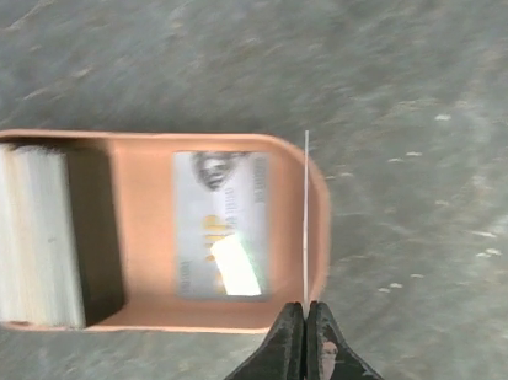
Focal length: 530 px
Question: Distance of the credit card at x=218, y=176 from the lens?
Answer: About 29.9 cm from the camera.

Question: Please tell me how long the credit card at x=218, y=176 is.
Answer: 8.4 cm, roughly.

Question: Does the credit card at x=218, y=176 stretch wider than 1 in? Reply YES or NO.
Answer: YES

